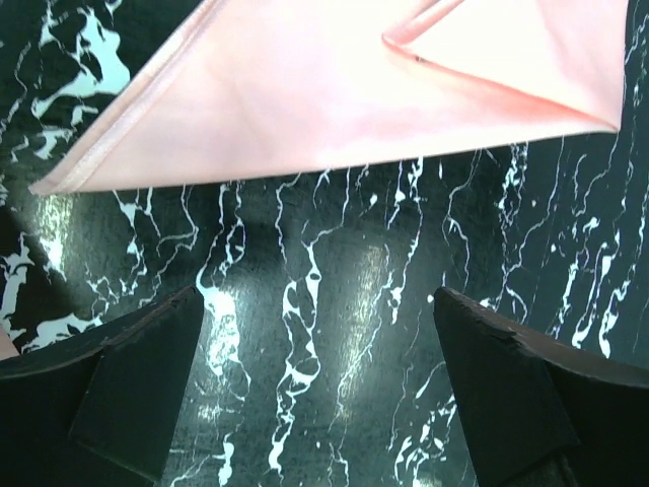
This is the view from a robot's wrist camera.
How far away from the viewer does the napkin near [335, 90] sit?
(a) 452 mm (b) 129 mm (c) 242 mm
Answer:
(c)
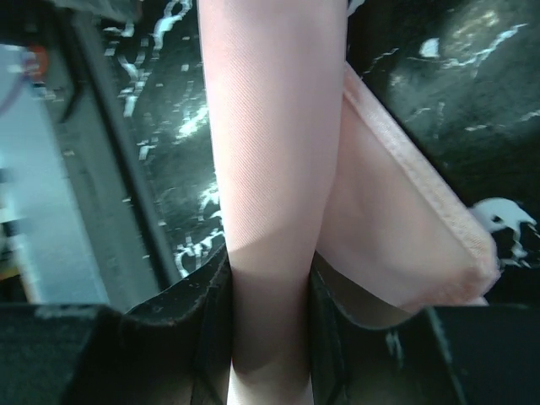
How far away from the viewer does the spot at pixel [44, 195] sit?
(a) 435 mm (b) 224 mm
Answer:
(a)
